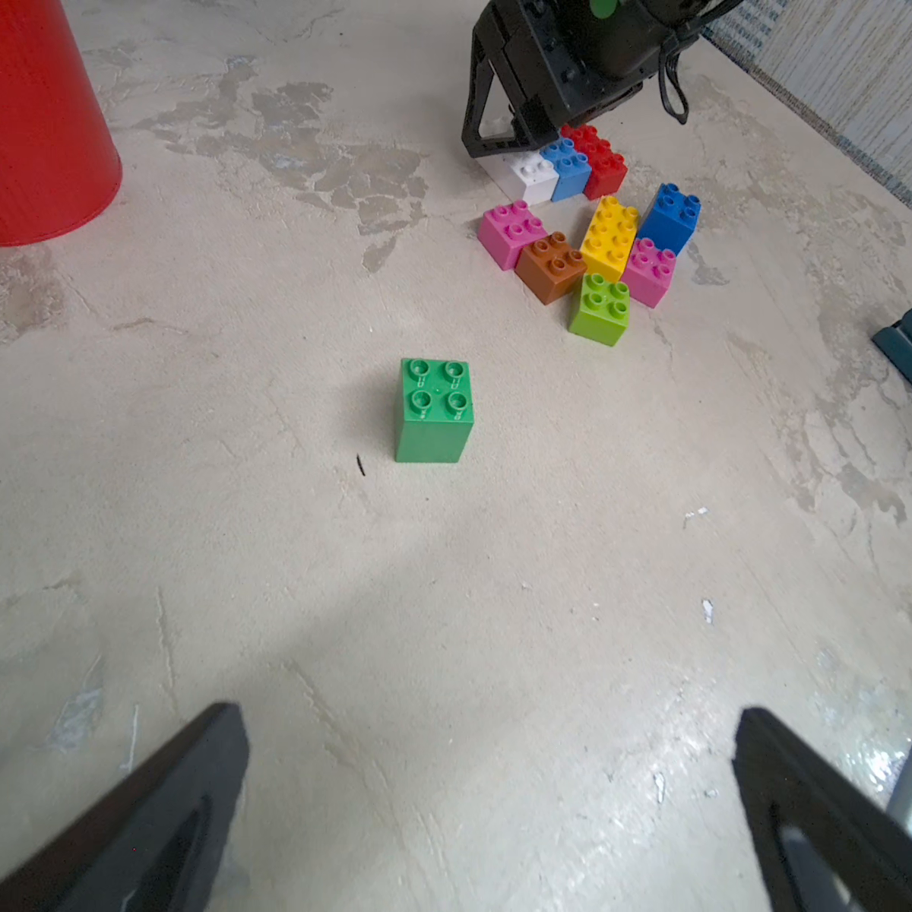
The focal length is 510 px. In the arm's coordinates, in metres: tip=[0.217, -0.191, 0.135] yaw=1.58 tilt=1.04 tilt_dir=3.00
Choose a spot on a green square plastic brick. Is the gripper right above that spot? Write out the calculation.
Green square plastic brick: pixel (435, 406)
Where the gripper would land: (426, 755)
Error right in the picture ≈ -0.009 m
Error up in the picture ≈ 0.126 m
Picture right, in the arm's axes = (cos(yaw), sin(yaw)) = (cos(1.58), sin(1.58)) = (-0.009, 1.000)
Picture up, in the arm's axes = (-sin(yaw), cos(yaw)) = (-1.000, -0.009)
Move = error right * picture right + error up * picture up = -0.009 * (-0.009, 1.000) + 0.126 * (-1.000, -0.009) = (-0.126, -0.010) m
Target = tip + move = (0.217, -0.191) + (-0.126, -0.010) = (0.091, -0.201) m
Distance to move = sqrt((-0.126)^2 + (-0.010)^2) = 0.126 m
Lined up (within 0.02 m)? 0.126 >= 0.02, so no
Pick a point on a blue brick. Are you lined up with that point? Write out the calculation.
Blue brick: pixel (673, 213)
Where the gripper would land: (426, 755)
Error right in the picture ≈ 0.142 m
Error up in the picture ≈ 0.295 m
Picture right, in the arm's axes = (cos(yaw), sin(yaw)) = (cos(1.58), sin(1.58)) = (-0.009, 1.000)
Picture up, in the arm's axes = (-sin(yaw), cos(yaw)) = (-1.000, -0.009)
Move = error right * picture right + error up * picture up = 0.142 * (-0.009, 1.000) + 0.295 * (-1.000, -0.009) = (-0.296, 0.139) m
Target = tip + move = (0.217, -0.191) + (-0.296, 0.139) = (-0.079, -0.052) m
Distance to move = sqrt((-0.296)^2 + 0.139^2) = 0.327 m
Lined up (within 0.02 m)? 0.327 >= 0.02, so no
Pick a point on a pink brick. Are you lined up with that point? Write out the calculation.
Pink brick: pixel (511, 229)
Where the gripper would land: (426, 755)
Error right in the picture ≈ 0.031 m
Error up in the picture ≈ 0.265 m
Picture right, in the arm's axes = (cos(yaw), sin(yaw)) = (cos(1.58), sin(1.58)) = (-0.009, 1.000)
Picture up, in the arm's axes = (-sin(yaw), cos(yaw)) = (-1.000, -0.009)
Move = error right * picture right + error up * picture up = 0.031 * (-0.009, 1.000) + 0.265 * (-1.000, -0.009) = (-0.265, 0.029) m
Target = tip + move = (0.217, -0.191) + (-0.265, 0.029) = (-0.048, -0.162) m
Distance to move = sqrt((-0.265)^2 + 0.029^2) = 0.267 m
Lined up (within 0.02 m)? 0.267 >= 0.02, so no
